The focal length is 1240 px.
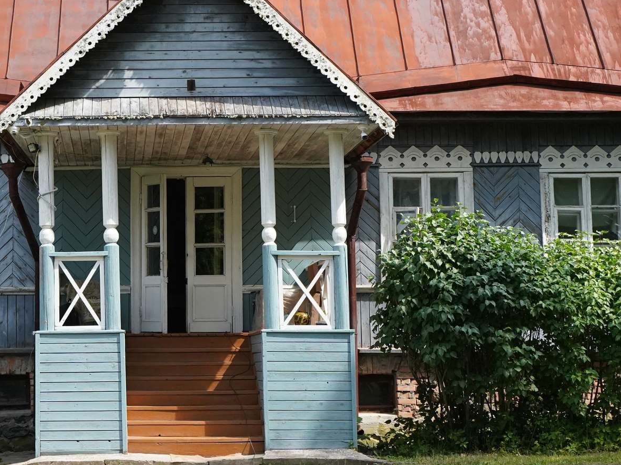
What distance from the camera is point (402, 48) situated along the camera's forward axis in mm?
17452

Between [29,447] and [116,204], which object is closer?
[116,204]

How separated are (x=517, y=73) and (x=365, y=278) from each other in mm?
3453

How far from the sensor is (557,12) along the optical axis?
1817cm

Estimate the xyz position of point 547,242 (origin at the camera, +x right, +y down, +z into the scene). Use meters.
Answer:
(2.72, 0.11, 14.72)

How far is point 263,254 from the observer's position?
44.2ft

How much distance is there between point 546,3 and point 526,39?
0.97 meters

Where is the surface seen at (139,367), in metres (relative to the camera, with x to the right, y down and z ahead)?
(-2.07, 1.64, 14.94)

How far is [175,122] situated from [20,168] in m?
2.40

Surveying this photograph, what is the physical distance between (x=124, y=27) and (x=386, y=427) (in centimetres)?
604

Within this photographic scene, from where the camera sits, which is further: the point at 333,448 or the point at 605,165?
the point at 605,165

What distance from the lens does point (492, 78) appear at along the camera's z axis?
1685cm

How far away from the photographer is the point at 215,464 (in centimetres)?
1267

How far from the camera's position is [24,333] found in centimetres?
1592

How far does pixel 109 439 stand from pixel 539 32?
8.82m

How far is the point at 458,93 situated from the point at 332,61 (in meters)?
3.83

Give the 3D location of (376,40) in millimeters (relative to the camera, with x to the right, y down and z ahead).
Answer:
(922, -2721, 17576)

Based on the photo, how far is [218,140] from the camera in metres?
14.9

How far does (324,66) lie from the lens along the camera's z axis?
44.0ft

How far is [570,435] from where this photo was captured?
13771 millimetres

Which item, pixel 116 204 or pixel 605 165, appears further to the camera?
pixel 605 165
